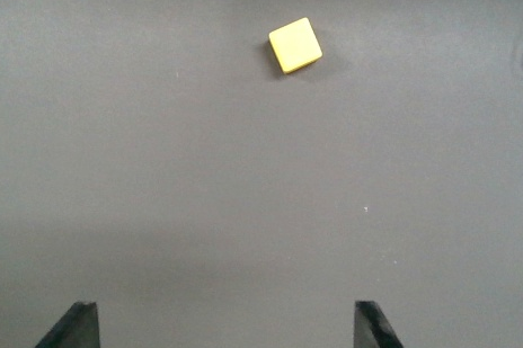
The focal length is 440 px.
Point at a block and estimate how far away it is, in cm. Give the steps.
Position in the image: (294, 43)
Edge pixels: (287, 26), (304, 65)
Size in the image = sqrt((304 - 287)^2 + (65 - 26)^2) = 43 px
Physical size: about 5.0 cm
Distance from the camera = focal length * physical size / size in the image = 440 * 5.0 / 43 = 51.2 cm
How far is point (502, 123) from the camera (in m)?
0.57
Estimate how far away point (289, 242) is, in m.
0.61
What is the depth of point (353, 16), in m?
0.56
